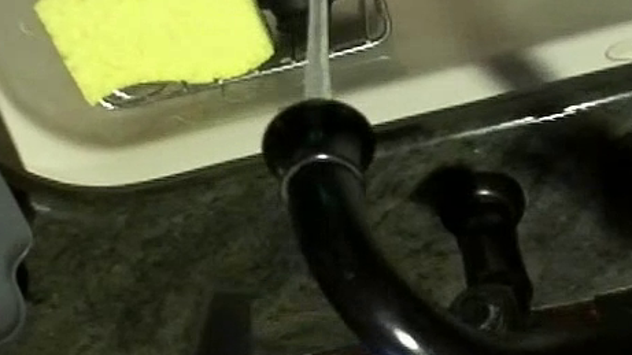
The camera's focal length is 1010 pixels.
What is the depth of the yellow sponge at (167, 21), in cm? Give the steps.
Actual span ~ 11.6 cm
Endpoints: (54, 43), (256, 5)
Span in pixels = sqrt((256 - 54)**2 + (43 - 5)**2) = 206 px
Distance from the camera = focal length * actual span / span in pixels = 1010 * 11.6 / 206 = 56.9 cm
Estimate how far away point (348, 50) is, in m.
0.589
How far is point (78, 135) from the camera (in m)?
0.598
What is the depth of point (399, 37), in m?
0.592
